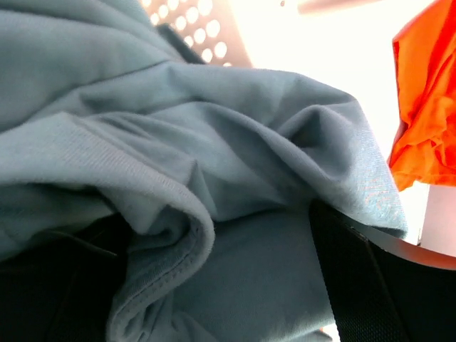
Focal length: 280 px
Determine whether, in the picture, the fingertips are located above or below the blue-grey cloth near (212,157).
below

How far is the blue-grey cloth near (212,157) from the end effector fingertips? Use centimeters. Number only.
4.1

